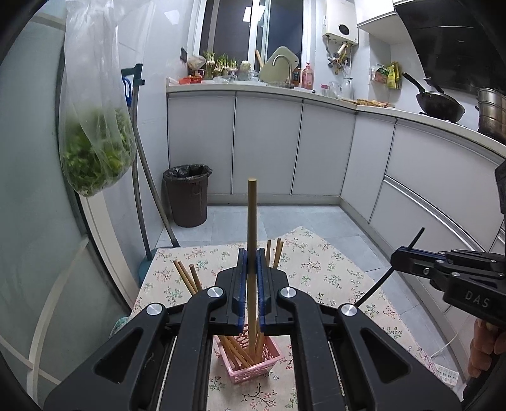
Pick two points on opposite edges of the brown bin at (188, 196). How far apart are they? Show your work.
Actual size ≈ 36.8 cm
Edges: (181, 227), (188, 164)
Size in pixels = sqrt((188 - 181)^2 + (227 - 164)^2) = 63 px
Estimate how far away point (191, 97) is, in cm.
94.9
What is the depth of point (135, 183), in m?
0.527
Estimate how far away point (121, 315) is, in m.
0.335
